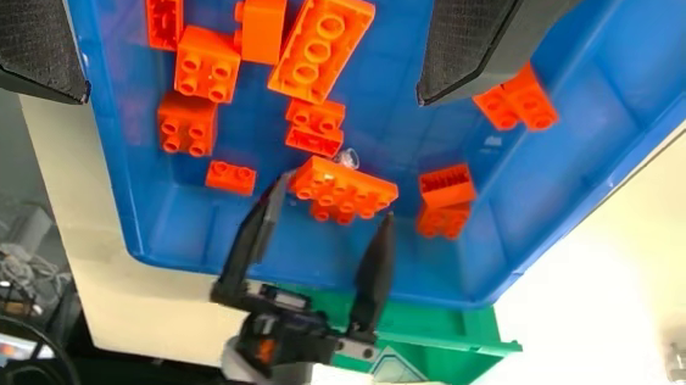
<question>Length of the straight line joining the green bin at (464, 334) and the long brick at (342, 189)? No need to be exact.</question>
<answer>Somewhere around 140 millimetres.</answer>
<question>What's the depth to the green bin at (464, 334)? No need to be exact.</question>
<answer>About 319 millimetres from the camera.</answer>
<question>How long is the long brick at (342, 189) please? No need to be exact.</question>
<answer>61 millimetres, roughly.</answer>
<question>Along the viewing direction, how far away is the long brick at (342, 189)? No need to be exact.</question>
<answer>280 millimetres.</answer>
